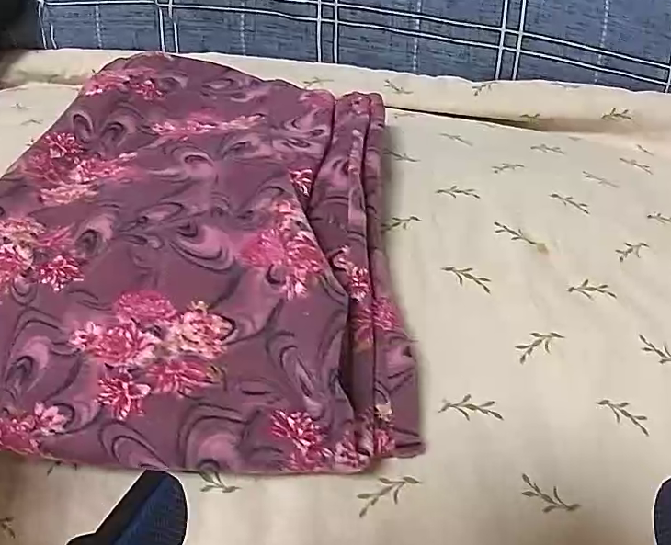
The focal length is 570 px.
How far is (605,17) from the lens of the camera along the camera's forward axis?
39.6 cm

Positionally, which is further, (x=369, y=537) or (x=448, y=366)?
(x=448, y=366)

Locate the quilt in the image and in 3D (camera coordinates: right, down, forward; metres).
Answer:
(589, 344), at (0.123, 0.034, 0.253)

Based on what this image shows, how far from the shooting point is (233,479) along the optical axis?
0.212 m

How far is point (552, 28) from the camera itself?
410 millimetres

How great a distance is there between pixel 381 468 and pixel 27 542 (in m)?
0.154

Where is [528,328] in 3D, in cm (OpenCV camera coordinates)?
(9.2, 2.7, 26.0)

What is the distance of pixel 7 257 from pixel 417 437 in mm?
213

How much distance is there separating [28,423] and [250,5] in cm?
38.1

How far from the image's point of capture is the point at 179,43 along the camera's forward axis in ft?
1.548

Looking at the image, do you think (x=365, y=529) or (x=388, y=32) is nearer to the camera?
(x=365, y=529)

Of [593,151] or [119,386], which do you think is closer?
[119,386]

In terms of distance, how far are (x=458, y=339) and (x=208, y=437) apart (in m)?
0.121

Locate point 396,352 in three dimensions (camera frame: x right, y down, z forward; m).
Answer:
(0.027, 0.035, 0.247)

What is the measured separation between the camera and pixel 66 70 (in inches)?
18.94

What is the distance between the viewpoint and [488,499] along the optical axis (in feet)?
0.673

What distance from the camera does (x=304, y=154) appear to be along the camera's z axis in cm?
31.7

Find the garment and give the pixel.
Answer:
(176, 289)

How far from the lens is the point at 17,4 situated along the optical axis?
1.490ft
